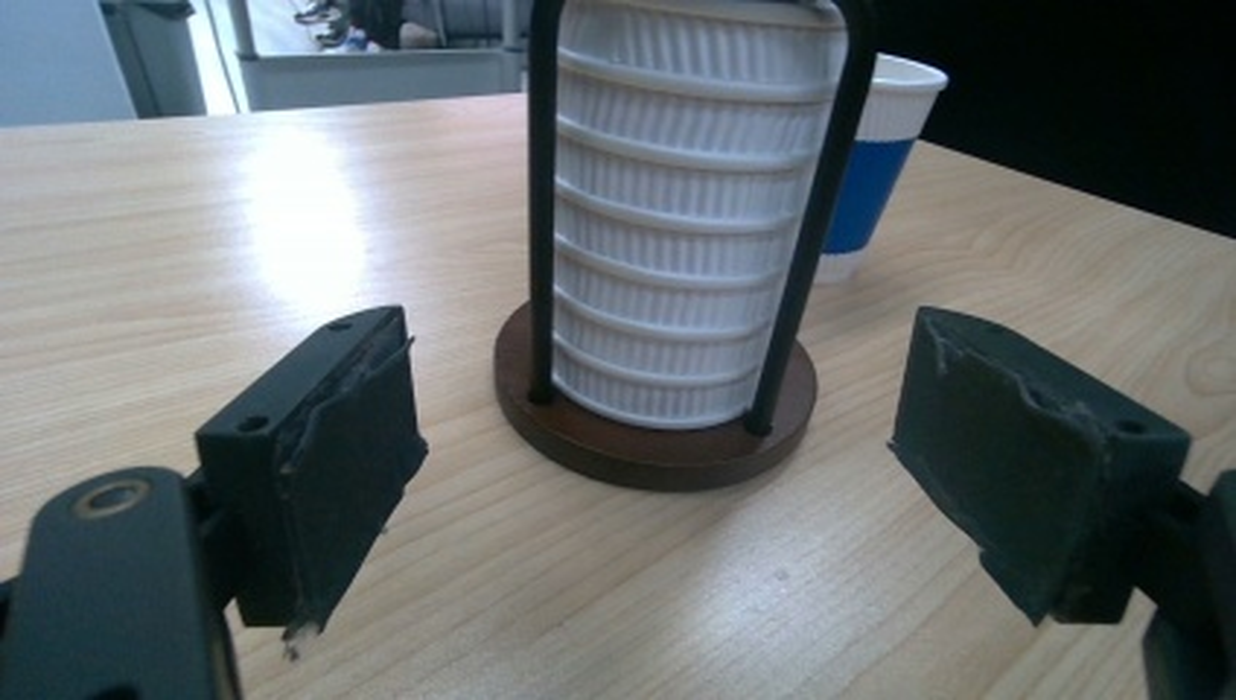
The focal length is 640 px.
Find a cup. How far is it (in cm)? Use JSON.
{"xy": [881, 147], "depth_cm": 25.0}
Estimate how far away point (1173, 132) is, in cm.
53.7
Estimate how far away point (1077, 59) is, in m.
0.57
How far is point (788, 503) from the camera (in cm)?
17.7
